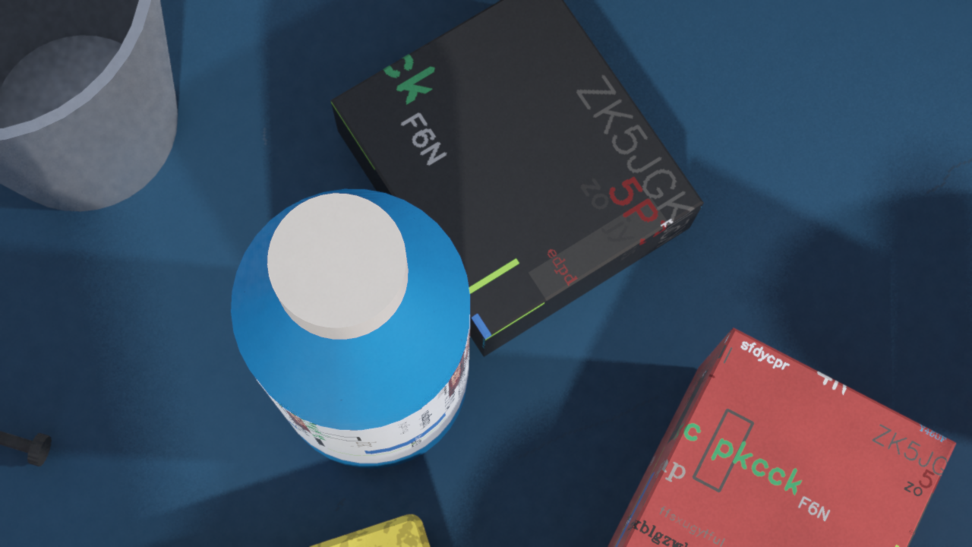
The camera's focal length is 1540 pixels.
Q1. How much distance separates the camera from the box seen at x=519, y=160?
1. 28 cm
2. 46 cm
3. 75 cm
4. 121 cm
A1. 2.

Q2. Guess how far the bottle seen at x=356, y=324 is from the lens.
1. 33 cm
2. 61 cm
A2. 1.

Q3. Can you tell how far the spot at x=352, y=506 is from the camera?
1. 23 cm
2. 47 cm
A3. 2.

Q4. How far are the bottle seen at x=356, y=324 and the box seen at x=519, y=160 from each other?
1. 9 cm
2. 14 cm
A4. 2.

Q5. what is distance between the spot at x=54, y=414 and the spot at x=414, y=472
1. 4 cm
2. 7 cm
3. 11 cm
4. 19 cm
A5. 3.

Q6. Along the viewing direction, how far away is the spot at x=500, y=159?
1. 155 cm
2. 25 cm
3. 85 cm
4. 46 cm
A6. 4.

